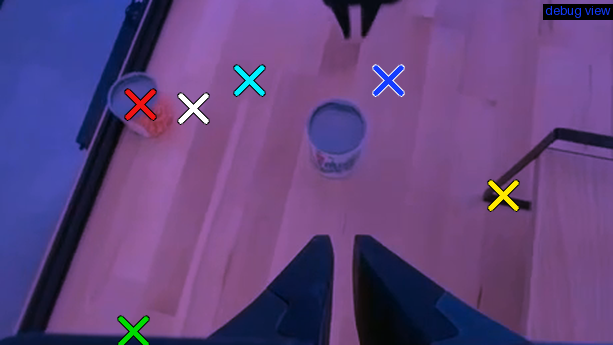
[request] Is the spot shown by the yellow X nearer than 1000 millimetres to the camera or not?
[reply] yes
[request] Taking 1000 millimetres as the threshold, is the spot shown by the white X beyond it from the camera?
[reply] no
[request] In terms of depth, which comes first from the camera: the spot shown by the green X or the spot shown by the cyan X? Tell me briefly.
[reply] It looks like the spot shown by the green X is nearer.
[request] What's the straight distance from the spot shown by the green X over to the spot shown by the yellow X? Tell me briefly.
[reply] Best guess: 465 millimetres.
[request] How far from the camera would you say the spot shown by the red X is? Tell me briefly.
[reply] About 529 millimetres from the camera.
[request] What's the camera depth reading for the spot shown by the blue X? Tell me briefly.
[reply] 586 millimetres.
